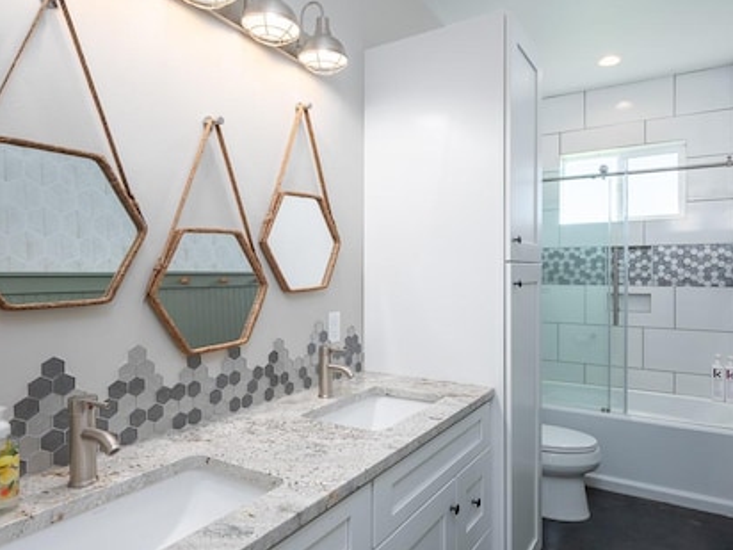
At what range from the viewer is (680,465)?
2.54m

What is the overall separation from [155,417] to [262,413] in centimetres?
31

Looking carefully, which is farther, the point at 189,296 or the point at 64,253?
the point at 189,296

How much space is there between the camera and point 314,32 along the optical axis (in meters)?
1.77

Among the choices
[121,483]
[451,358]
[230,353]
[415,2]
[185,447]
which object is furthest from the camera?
[415,2]

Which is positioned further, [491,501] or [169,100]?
[491,501]

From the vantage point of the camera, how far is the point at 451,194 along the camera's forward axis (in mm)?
1797

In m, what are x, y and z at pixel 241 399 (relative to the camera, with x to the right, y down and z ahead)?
(-0.38, 0.38, 1.49)

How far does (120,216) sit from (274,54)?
78cm

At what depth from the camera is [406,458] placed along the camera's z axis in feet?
3.92

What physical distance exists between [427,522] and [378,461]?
1.17ft

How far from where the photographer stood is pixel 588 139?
11.6 ft

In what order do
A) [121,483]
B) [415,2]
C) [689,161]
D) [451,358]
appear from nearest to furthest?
[121,483] < [451,358] < [415,2] < [689,161]

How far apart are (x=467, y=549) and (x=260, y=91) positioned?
161 centimetres

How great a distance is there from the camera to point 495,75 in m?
1.69

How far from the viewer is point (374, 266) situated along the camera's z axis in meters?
2.00

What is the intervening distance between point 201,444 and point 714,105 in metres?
3.67

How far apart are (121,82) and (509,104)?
1212mm

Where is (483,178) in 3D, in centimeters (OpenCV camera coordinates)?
(43, -35, 172)

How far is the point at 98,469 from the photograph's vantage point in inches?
42.1

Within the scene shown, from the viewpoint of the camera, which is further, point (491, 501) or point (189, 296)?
point (491, 501)

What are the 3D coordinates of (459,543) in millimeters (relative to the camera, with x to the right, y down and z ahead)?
(294, 834, 1469)

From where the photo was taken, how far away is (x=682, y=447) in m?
2.53
